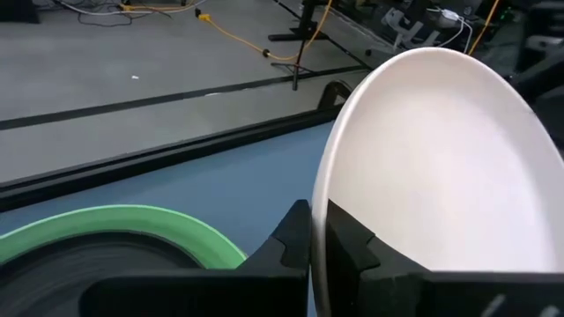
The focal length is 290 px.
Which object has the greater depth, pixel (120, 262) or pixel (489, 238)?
pixel (120, 262)
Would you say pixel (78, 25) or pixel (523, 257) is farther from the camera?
pixel (78, 25)
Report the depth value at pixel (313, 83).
~2.58 m
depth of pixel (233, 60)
~2.49 m
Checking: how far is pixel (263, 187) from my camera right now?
~0.37 m
